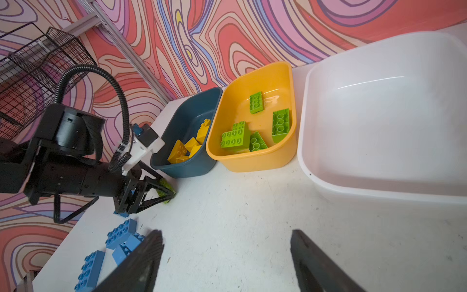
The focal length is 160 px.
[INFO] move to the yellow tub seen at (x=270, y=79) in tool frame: Right by 0.118 m, up by 0.042 m, forward by 0.364 m
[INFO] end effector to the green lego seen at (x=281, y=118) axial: 0.243 m
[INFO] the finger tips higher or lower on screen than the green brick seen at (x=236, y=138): Lower
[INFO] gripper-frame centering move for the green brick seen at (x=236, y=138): Right by 0.027 m, down by 0.046 m
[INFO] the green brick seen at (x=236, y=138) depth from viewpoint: 0.322 m
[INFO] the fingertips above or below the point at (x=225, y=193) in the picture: Below
